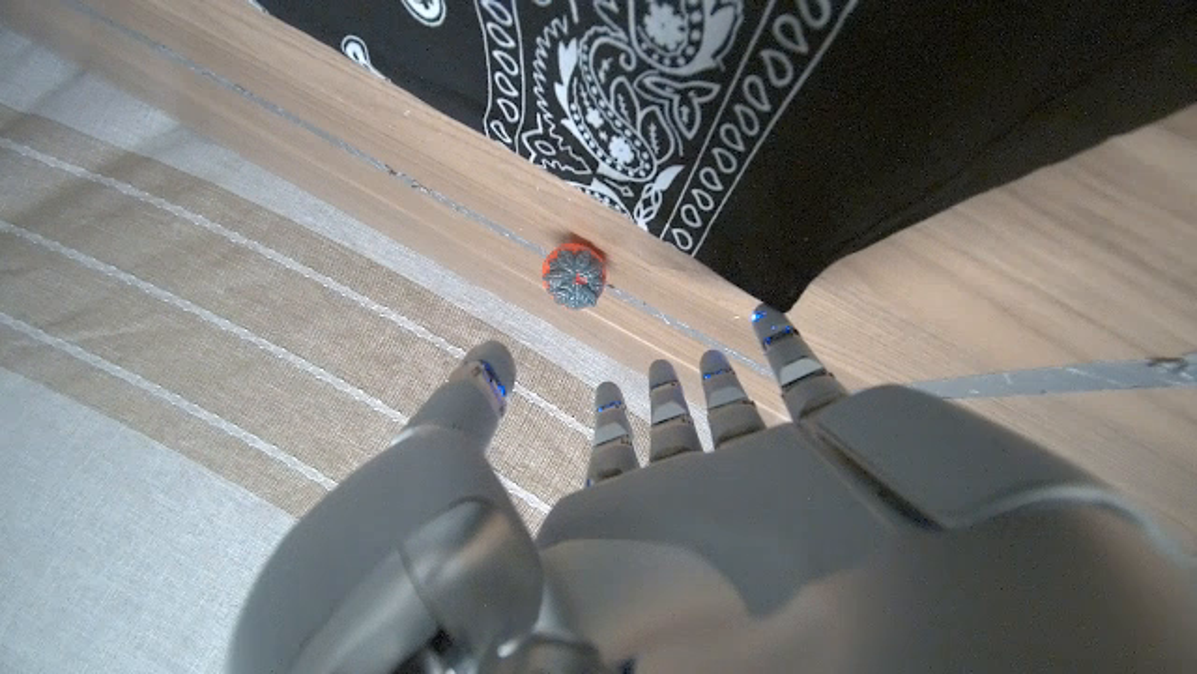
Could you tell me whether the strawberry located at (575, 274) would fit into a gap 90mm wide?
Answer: Yes
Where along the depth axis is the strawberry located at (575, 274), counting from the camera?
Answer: That's 10.5in.
